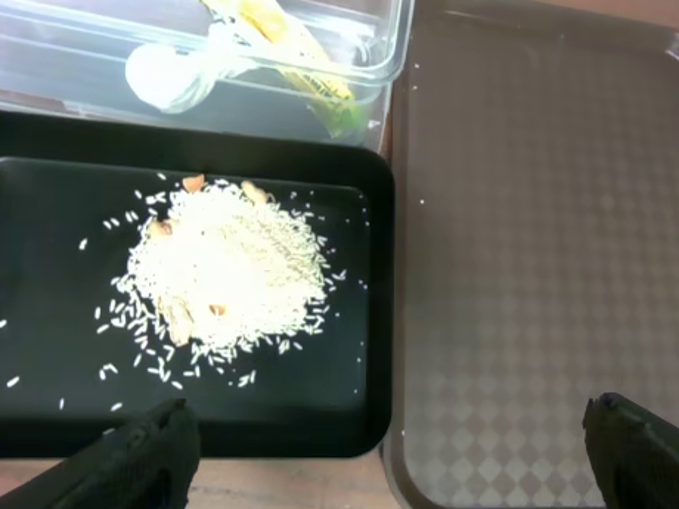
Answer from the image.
distance from camera to the black tray @ column 2, row 281, in centimeters? About 30.4 centimeters
Camera distance of the rice @ column 223, row 266, in centimeters? About 31.2 centimeters
What's the distance to the point at column 293, row 332 from the camera position, in centimeters? About 30.7 centimeters
distance from camera to the point at column 19, row 368, in centimeters? About 28.9 centimeters
Answer this for the image: the point at column 561, row 335 closer to the camera than the point at column 269, row 450? Nope
camera to the point at column 501, row 385 distance pls
In centimeters, please. About 30.7 centimeters
Using depth, how far is the black tray @ column 2, row 281 from the point at column 269, row 450, in centimeters? About 18.8 centimeters
I'd like the distance from the camera to the point at column 496, row 70. In centimeters, please. About 38.8 centimeters
